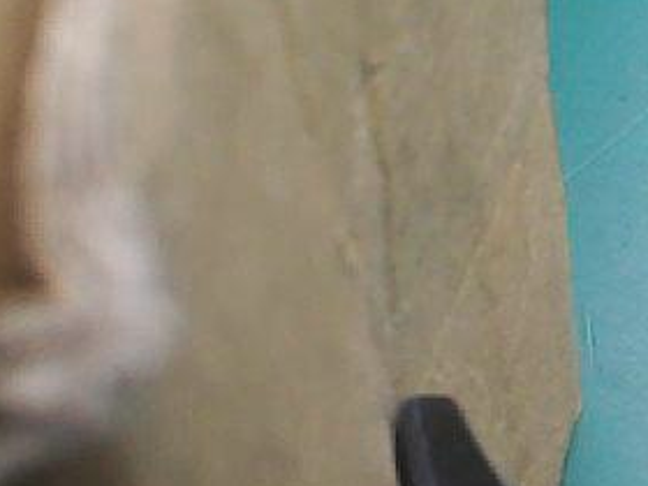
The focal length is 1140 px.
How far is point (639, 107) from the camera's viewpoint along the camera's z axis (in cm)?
23.1

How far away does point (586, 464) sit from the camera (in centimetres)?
20.7

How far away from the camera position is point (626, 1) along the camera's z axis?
24.3 cm

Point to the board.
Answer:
(288, 100)

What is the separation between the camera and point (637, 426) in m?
0.207
